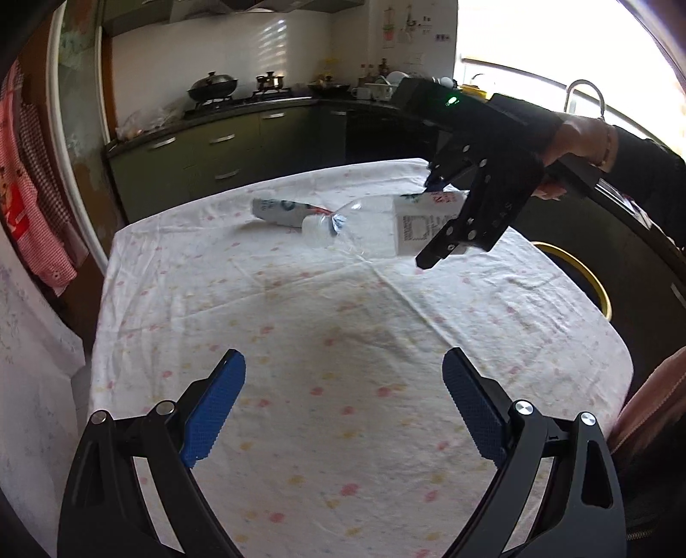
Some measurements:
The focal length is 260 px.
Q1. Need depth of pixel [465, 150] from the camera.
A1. Approx. 192 millimeters.

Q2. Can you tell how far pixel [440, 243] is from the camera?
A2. Approx. 192 millimeters.

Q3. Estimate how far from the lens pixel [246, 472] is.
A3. Approx. 130 millimeters.

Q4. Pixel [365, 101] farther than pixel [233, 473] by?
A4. Approx. 1112 millimeters.

